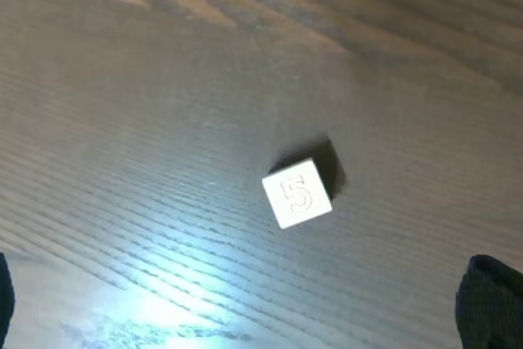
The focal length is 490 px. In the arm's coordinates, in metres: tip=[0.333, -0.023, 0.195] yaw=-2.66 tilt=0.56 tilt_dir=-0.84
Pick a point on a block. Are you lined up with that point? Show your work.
Block: pixel (297, 196)
Where the gripper would land: (276, 194)
Error right in the picture ~ 0.012 m
Error up in the picture ~ -0.001 m
Picture right, in the arm's axes = (cos(yaw), sin(yaw)) = (cos(-2.66), sin(-2.66)) = (-0.886, -0.463)
Picture up, in the arm's axes = (-sin(yaw), cos(yaw)) = (0.463, -0.886)
Move = error right * picture right + error up * picture up = 0.012 * (-0.886, -0.463) + (-0.001) * (0.463, -0.886) = (-0.011, -0.005) m
New position = tip + move = (0.333, -0.023) + (-0.011, -0.005) = (0.322, -0.028) m
Distance to move = sqrt((-0.011)**2 + (-0.005)**2) = 0.012 m
Lined up (within 0.02 m)? 0.012 < 0.02, so yes
